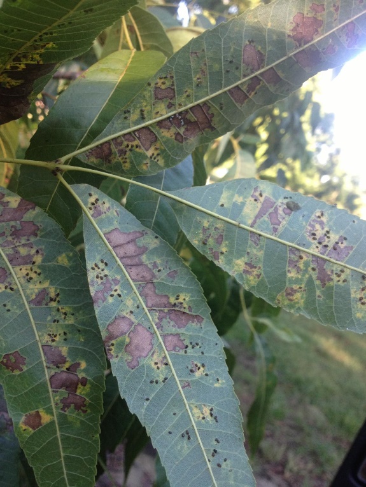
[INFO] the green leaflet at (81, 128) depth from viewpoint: 0.305 meters
